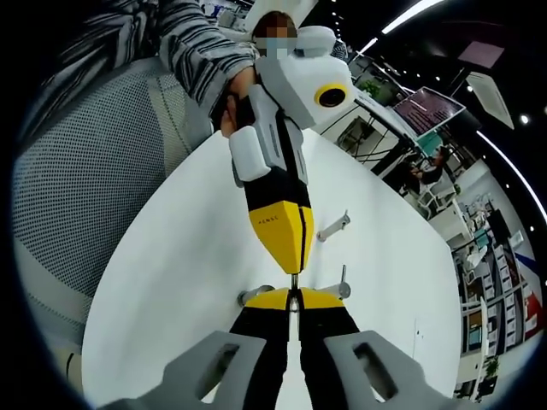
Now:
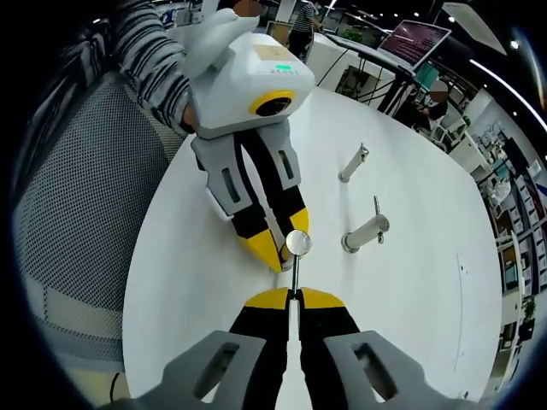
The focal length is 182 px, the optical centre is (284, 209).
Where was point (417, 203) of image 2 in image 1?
[385, 269]
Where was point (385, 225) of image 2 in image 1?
[347, 292]
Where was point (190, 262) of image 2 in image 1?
[166, 280]
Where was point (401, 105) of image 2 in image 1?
[396, 165]
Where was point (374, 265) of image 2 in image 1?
hidden
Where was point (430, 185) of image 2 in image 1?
[402, 253]
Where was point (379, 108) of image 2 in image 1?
[372, 170]
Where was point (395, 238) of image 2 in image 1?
[356, 301]
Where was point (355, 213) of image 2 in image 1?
[322, 274]
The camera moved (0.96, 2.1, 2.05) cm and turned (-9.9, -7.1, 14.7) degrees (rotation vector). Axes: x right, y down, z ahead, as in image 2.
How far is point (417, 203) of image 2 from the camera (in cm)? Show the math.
In image 1: (385, 269)
Lens distortion: too large to triangulate
Estimated depth ≈ 28.5 cm
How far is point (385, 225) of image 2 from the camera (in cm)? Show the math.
In image 1: (347, 292)
Lens distortion: too large to triangulate
Estimated depth ≈ 15.5 cm
